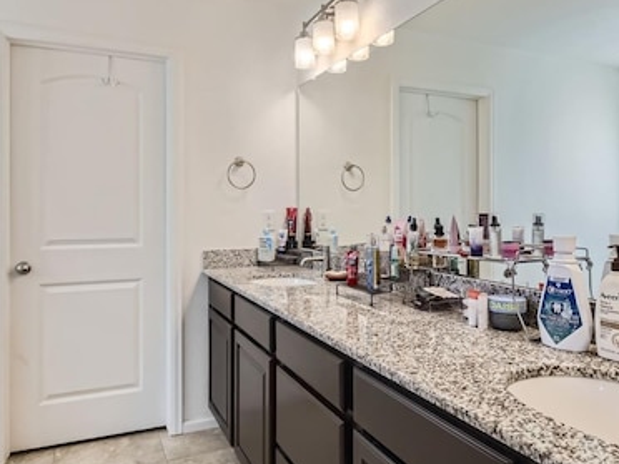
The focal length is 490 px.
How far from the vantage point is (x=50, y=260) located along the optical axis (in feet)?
8.01

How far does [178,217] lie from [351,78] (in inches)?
44.6

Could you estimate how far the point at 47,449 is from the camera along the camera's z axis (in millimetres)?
2454

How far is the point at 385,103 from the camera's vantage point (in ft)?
7.19

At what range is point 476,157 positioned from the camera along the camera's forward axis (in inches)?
68.7

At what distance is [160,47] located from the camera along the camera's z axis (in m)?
2.53

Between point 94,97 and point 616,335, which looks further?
point 94,97

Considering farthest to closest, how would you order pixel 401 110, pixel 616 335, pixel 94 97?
pixel 94 97 → pixel 401 110 → pixel 616 335

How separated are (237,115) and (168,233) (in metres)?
0.75

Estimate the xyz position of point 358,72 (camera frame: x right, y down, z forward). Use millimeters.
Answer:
(234, -765, 2322)

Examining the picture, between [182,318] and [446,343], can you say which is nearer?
[446,343]

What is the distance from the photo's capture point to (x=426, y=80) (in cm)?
195

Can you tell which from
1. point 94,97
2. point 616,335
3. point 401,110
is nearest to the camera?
point 616,335

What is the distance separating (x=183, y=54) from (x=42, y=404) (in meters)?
1.92

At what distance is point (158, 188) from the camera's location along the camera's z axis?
8.56 feet

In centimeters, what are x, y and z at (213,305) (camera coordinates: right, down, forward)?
(-49, 37, 250)

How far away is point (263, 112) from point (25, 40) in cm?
120

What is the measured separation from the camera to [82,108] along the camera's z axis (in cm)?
245

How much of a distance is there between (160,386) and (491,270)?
1885 mm

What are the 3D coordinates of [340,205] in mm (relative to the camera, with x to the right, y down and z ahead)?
(157, -140, 2517)

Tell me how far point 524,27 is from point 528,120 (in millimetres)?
289

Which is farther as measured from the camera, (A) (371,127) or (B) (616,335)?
(A) (371,127)

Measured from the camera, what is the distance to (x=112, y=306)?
8.40ft
